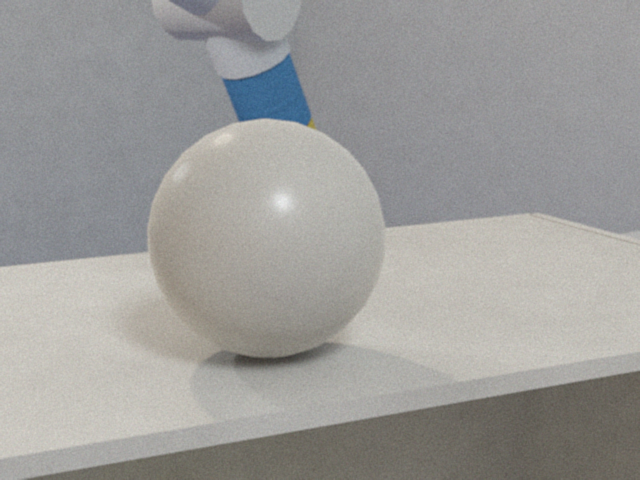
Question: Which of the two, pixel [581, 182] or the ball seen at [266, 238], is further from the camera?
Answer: pixel [581, 182]

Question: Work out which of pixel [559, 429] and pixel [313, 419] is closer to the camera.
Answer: pixel [313, 419]

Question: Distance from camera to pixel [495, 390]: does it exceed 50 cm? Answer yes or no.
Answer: no

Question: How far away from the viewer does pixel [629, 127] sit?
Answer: 289.9 cm

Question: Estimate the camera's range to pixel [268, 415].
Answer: 28.6 cm

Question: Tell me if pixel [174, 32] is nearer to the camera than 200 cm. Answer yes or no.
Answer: yes

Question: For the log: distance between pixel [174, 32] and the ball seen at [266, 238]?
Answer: 75.9 cm

